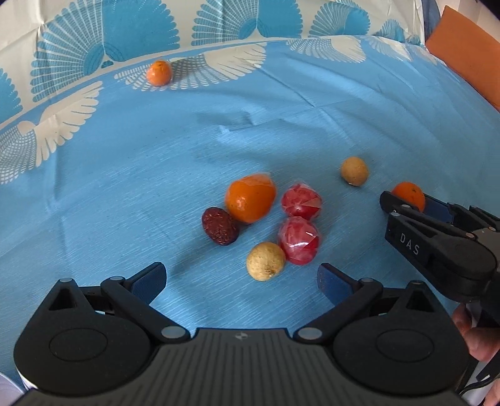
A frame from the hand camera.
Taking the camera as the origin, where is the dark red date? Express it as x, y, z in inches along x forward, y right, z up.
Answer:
(6.5, -0.6, -0.5)
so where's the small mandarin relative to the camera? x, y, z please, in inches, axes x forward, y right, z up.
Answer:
(10.7, -4.6, 7.5)
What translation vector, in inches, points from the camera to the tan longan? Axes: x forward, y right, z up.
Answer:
(5.7, 0.6, -1.3)
